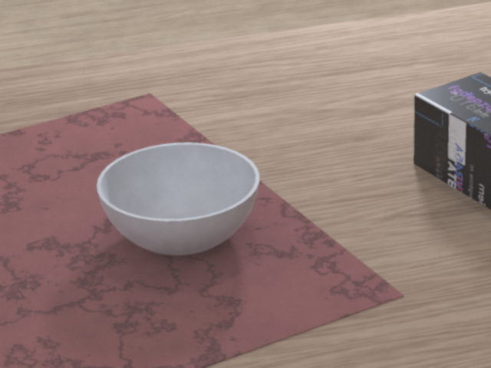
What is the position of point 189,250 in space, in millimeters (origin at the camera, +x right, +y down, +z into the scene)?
(-44, 52, 1285)

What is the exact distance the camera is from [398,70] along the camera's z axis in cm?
160.3

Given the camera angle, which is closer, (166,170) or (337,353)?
(337,353)

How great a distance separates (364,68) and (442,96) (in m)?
0.23

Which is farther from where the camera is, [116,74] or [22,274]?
[116,74]

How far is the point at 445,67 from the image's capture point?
160.4 cm

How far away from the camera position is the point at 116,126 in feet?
4.98

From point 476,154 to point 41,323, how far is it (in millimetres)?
384

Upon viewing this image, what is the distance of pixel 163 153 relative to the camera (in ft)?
4.48

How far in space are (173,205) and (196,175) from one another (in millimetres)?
31

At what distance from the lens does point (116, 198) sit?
1339 millimetres

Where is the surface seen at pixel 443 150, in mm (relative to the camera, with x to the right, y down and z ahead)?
(167, -28, 1387)

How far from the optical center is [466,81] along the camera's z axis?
1416mm

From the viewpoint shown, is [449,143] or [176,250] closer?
[176,250]

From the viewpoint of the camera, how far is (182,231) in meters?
1.26

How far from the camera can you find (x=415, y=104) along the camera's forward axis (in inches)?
55.22

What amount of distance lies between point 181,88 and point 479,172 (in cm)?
35.3
